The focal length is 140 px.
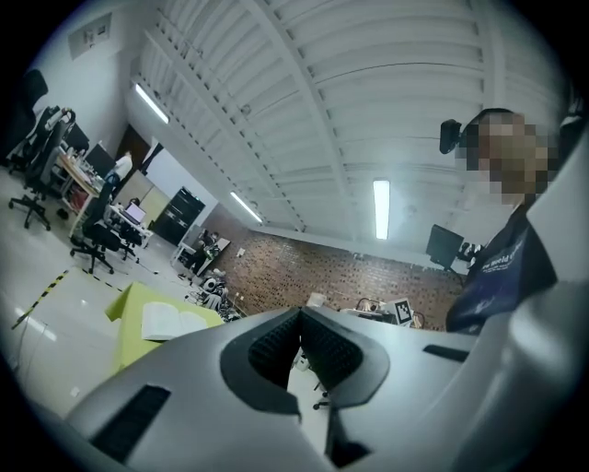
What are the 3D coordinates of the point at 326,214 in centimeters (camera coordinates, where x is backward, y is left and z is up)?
(-300.5, -63.6, 49.4)

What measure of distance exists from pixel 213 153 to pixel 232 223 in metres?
3.661

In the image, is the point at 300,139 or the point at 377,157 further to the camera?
the point at 300,139

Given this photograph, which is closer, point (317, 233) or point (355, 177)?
point (355, 177)

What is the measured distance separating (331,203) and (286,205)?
1127 mm

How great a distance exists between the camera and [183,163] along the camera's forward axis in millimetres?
2926

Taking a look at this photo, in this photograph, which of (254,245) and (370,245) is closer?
(370,245)

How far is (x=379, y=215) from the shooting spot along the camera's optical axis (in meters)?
1.727

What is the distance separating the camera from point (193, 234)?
22.264 feet

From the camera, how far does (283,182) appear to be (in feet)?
8.812

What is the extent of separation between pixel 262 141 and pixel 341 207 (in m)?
1.848

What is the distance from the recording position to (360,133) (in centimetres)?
132.8

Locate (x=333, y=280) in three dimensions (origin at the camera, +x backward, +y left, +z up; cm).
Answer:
(-275.6, -74.8, -90.7)

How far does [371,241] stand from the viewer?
2868mm

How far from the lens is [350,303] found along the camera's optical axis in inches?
93.02

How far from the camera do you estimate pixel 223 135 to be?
2143 mm

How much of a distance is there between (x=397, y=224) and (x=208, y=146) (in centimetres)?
432.2

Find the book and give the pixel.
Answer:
(169,319)
